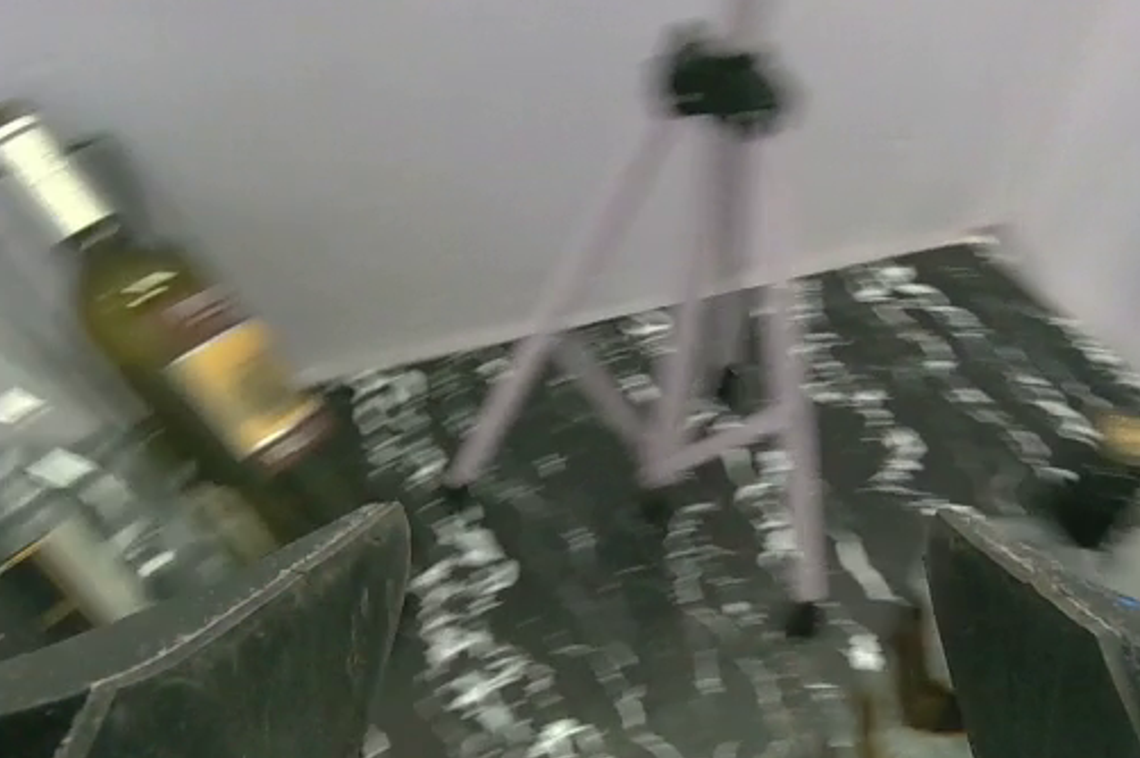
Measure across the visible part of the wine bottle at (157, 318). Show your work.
Physical size ≈ 6.3 cm
Opposite edges: (107, 359), (208, 278)
Apparent size = √((208 − 107)² + (359 − 278)²) = 129 px
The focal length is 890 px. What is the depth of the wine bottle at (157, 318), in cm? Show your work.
Depth = focal length × physical size / apparent size = 890 × 6.3 / 129 = 43.5 cm
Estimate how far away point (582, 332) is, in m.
0.720
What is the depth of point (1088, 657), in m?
0.093
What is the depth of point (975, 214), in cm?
88.2
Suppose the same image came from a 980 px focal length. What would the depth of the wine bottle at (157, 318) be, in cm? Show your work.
Depth = focal length × physical size / apparent size = 980 × 6.3 / 129 = 47.9 cm
